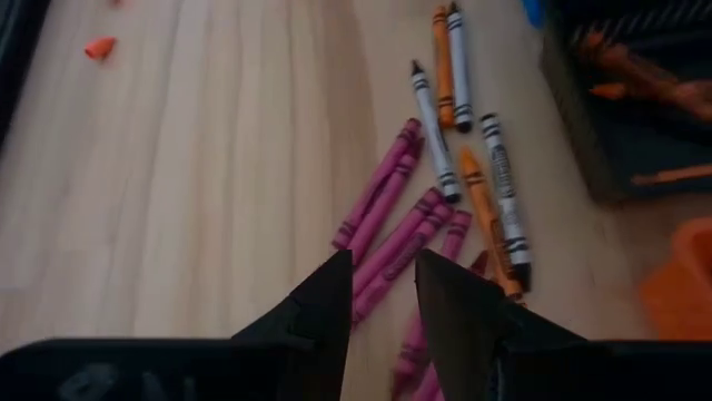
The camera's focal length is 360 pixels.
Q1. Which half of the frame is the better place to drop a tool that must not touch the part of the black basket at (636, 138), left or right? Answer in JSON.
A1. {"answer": "left"}

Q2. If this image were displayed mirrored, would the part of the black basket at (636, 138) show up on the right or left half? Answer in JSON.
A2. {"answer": "left"}

